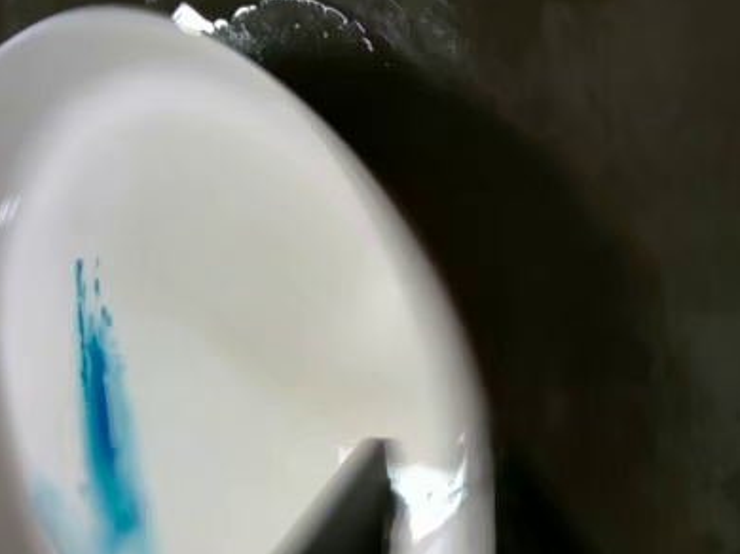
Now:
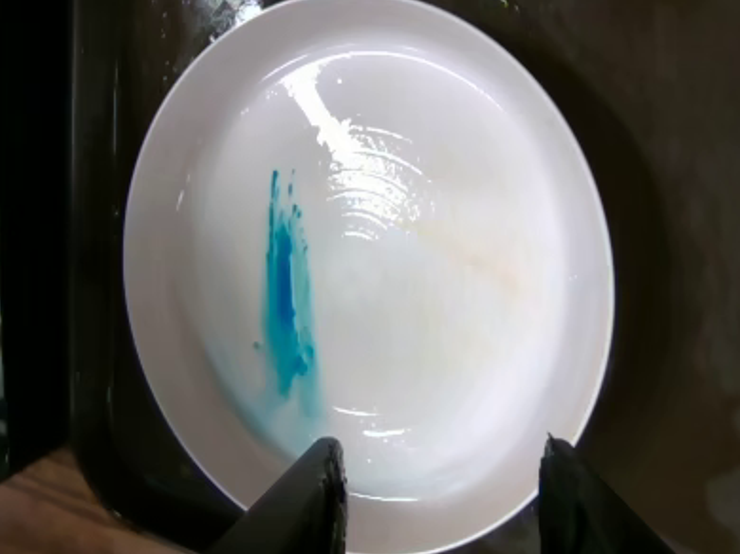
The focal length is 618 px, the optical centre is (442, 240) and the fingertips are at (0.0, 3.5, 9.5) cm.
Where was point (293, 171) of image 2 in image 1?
[98, 261]
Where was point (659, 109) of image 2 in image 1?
[565, 151]
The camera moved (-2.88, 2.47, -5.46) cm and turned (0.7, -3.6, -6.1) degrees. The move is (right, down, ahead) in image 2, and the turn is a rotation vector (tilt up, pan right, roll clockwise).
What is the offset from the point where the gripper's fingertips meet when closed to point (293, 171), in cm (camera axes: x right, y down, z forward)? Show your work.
Match in image 1: (98, 261)
Lens distortion: small
Without the rotation = (98, 261) rotated by (-0.7, 3.6, 6.1) degrees = (146, 234)
Disparity in x = 146 − 293 = -147 px
Pixels from centre = 146 − 442 = -296 px
Depth = (focal length × move right − pixels from centre × move ahead) ÷ disparity = (618 × (-2.88) − (-296) × (-5.46)) ÷ (-147) = (-1779.84 − 1616.16) ÷ (-147) = -3396 ÷ (-147) = 23.1 cm
Right of the camera = (x − centre x) × depth ÷ focal length = (293 − 442) × 23.1 ÷ 618 = -5.6 cm
Down from the camera = (y − centre y) × depth ÷ focal length = (171 − 240) × 23.1 ÷ 618 = -2.6 cm
From the fingertips = (right, down, depth) − fingertips = (-5.6, -2.6, 23.1) − (0.0, 3.5, 9.5) = (-5.6, -6.1, 13.6) cm
Between the fingers? no
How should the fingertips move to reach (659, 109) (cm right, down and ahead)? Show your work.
Match in image 1: (565, 151)
Lens distortion: small
Without the rotation = (565, 151) rotated by (-0.7, 3.6, 6.1) degrees = (614, 173)
Disparity in y = 173 − 109 = 64 px
Pixels from centre = 173 − 240 = -67 px
Depth = (focal length × move down − pixels from centre × move ahead) ÷ disparity = (618 × 2.47 − (-67) × (-5.46)) ÷ 64 = (1526.46 − 365.82) ÷ 64 = 1160.64 ÷ 64 = 18.1 cm
Right of the camera = (x − centre x) × depth ÷ focal length = (659 − 442) × 18.1 ÷ 618 = 6.4 cm
Down from the camera = (y − centre y) × depth ÷ focal length = (109 − 240) × 18.1 ÷ 618 = -3.8 cm
From the fingertips = (right, down, depth) − fingertips = (6.4, -3.8, 18.1) − (0.0, 3.5, 9.5) = (6.4, -7.3, 8.6) cm
Between the fingers? no
